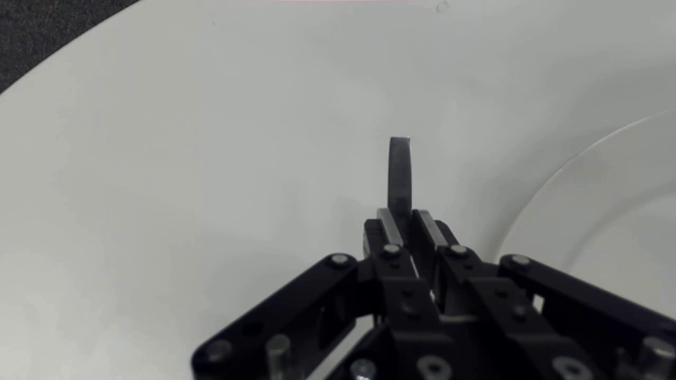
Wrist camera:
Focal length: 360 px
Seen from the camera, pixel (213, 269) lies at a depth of 24.2 cm.
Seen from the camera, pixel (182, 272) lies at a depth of 24.4 cm.
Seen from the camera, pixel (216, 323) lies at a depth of 24.2 cm.
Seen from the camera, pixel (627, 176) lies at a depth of 19.2 cm.
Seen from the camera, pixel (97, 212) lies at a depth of 25.1 cm.
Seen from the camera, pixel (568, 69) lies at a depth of 21.4 cm.
